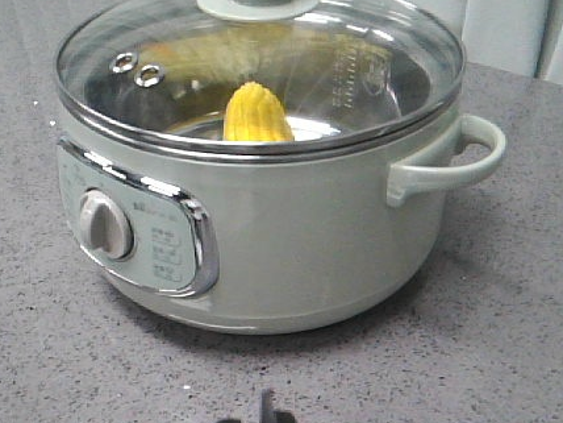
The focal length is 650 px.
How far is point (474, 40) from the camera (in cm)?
69.0
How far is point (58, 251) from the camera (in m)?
0.48
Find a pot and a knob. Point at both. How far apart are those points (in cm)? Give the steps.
Pot: pixel (224, 235), depth ≈ 32.6 cm
Knob: pixel (104, 222), depth ≈ 34.5 cm
Difference in the image plane ≈ 6.5 cm
Depth difference = 34.5 − 32.6 = 1.9 cm
Distance = √(difference in the image plane² + depth difference²) = √(6.5² + 1.9²) = 6.8 cm
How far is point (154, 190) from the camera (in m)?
0.32
